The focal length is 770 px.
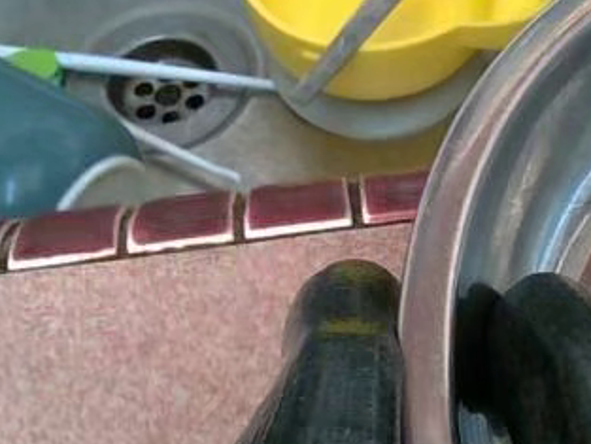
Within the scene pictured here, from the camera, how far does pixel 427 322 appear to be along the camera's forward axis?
0.086m

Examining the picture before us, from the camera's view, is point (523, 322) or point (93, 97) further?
point (93, 97)

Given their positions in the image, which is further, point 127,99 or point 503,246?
point 127,99

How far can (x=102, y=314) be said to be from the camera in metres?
0.160

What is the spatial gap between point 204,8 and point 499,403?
1.039 ft

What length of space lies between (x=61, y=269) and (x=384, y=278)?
0.094 meters

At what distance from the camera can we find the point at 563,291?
8.6 cm

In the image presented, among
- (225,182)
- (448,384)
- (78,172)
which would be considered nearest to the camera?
(448,384)

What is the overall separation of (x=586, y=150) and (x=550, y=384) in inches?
2.54

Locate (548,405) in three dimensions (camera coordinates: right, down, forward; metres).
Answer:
(0.024, 0.018, 0.071)

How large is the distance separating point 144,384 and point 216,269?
0.088ft

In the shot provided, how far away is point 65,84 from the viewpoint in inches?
14.07

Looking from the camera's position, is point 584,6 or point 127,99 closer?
point 584,6

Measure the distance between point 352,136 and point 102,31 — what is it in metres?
0.146

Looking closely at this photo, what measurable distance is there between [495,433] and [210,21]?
310 mm

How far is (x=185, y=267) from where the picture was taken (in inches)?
6.38

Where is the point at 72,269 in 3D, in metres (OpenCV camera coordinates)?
(-0.046, 0.010, 0.165)

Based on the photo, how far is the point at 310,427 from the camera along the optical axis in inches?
2.56

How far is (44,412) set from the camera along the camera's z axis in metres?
0.153

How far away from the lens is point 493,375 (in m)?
0.091

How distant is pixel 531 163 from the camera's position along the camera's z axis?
115 millimetres

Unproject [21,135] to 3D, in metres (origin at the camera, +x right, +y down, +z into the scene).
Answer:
(-0.087, -0.028, 0.256)

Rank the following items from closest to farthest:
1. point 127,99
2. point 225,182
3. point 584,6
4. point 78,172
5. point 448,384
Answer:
1. point 448,384
2. point 584,6
3. point 78,172
4. point 225,182
5. point 127,99
